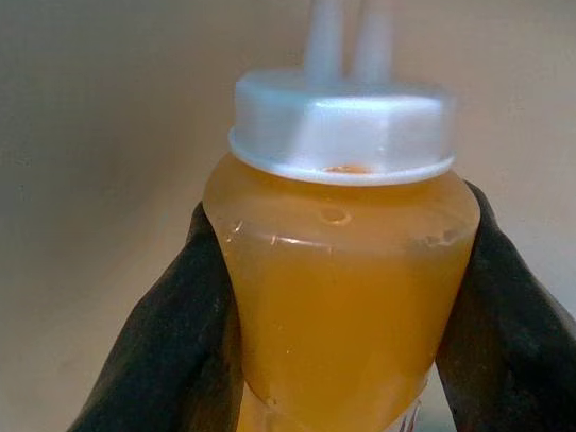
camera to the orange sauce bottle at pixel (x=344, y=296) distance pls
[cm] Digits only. 6.2
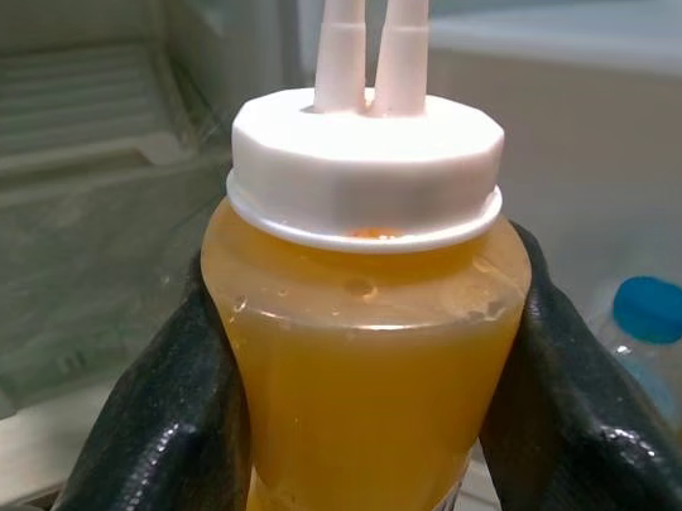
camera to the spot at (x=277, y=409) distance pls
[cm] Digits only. 6.4
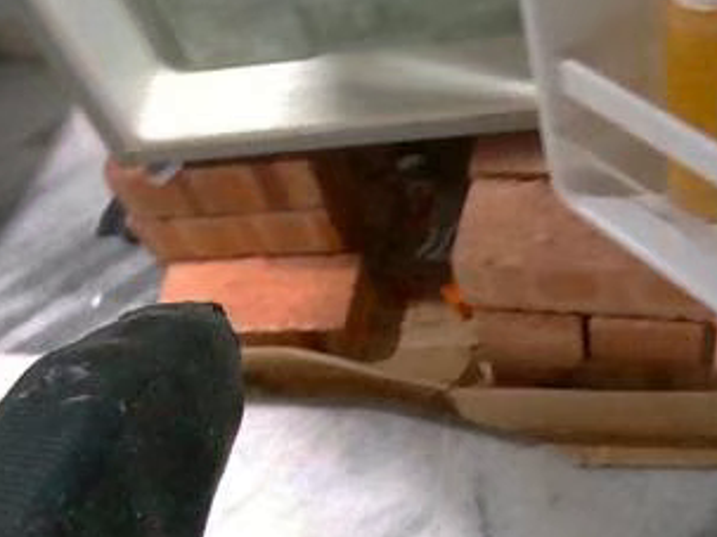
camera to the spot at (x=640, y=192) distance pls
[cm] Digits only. 55.7
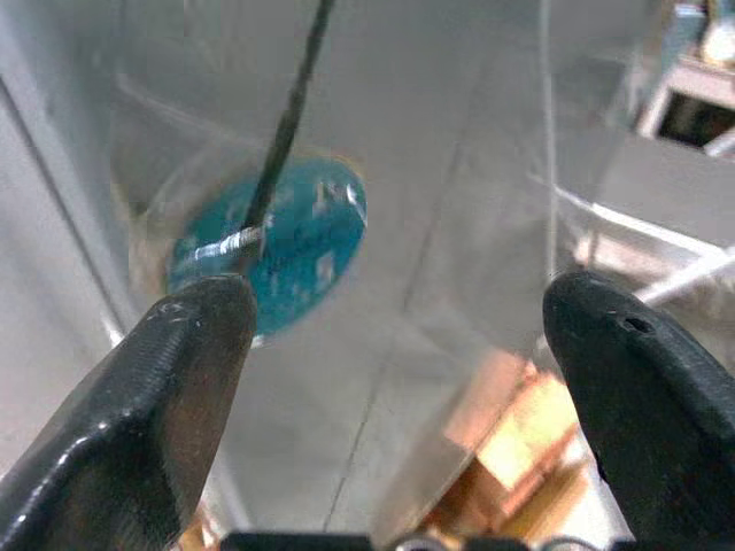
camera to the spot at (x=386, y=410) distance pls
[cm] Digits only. 31.4
